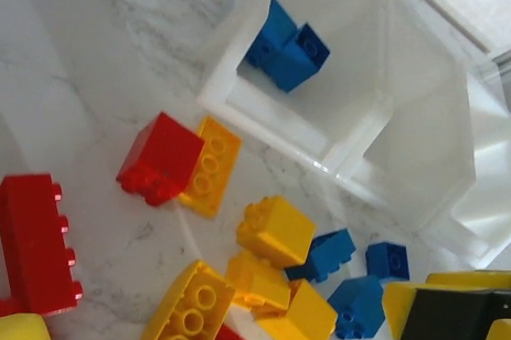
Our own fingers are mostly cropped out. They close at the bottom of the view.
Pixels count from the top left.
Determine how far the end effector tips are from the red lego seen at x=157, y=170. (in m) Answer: 0.160
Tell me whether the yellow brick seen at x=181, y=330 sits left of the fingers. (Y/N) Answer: Y
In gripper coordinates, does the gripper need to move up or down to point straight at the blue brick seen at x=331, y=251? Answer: down
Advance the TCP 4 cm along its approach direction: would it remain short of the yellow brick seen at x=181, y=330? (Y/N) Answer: Y
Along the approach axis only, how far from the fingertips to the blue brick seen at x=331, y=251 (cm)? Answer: 18.5
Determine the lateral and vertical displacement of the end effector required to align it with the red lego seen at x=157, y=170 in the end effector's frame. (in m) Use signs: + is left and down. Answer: 0.061, 0.028
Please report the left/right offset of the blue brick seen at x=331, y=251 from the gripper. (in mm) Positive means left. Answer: -45
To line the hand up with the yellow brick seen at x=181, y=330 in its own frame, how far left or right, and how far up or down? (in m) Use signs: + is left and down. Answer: 0.046, 0.101
